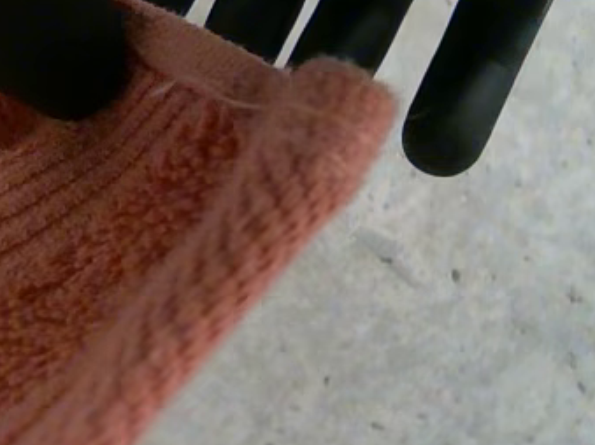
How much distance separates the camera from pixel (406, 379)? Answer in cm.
64.7
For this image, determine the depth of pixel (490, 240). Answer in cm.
66.7
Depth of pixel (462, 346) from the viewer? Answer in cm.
65.4
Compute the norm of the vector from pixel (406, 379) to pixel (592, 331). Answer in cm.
17.5
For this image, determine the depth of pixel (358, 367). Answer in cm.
64.4
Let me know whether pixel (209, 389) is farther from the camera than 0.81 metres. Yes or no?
No
